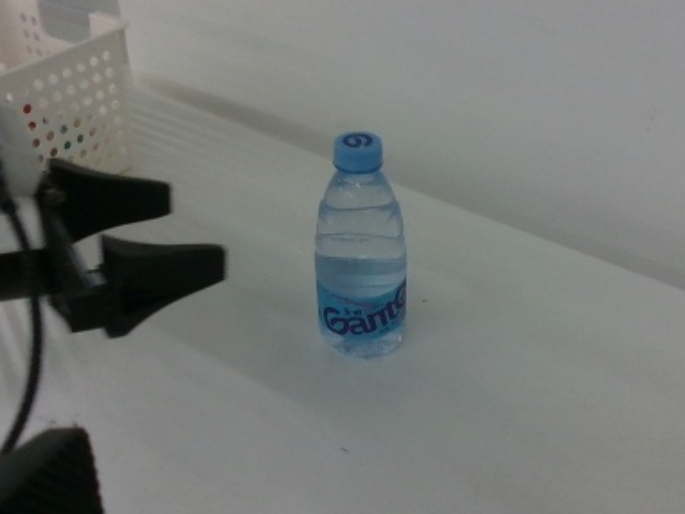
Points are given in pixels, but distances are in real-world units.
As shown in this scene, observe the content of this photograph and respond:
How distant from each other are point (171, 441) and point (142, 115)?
0.494 m

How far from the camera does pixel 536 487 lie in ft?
1.655

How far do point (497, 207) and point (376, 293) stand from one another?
27.5cm

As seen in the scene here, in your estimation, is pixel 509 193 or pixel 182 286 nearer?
pixel 182 286

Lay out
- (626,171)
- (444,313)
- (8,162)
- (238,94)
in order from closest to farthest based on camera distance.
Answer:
1. (8,162)
2. (444,313)
3. (626,171)
4. (238,94)

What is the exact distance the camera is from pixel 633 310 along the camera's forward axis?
2.140 ft

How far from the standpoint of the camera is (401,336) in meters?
0.621

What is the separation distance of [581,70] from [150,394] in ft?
1.415

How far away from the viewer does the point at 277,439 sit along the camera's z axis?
1.761ft

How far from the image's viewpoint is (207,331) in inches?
24.62

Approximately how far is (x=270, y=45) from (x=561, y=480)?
1.880ft

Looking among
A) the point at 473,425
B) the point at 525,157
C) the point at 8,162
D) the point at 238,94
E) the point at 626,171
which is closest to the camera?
the point at 8,162

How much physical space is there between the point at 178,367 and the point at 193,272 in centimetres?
16.2

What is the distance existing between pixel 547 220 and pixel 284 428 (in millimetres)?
356

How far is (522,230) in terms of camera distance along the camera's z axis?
789 millimetres

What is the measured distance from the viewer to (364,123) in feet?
2.808

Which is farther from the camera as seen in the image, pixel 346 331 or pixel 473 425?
pixel 346 331

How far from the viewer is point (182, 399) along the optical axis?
0.567m

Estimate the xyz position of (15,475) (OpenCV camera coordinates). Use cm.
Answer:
(-4.2, 2.8, 10.5)

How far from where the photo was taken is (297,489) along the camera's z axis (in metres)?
0.503

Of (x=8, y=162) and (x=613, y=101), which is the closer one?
(x=8, y=162)

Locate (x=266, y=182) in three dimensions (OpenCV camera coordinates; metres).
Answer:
(-0.075, -0.074, 0.813)

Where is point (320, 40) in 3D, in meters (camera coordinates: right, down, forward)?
(-0.022, -0.221, 0.839)
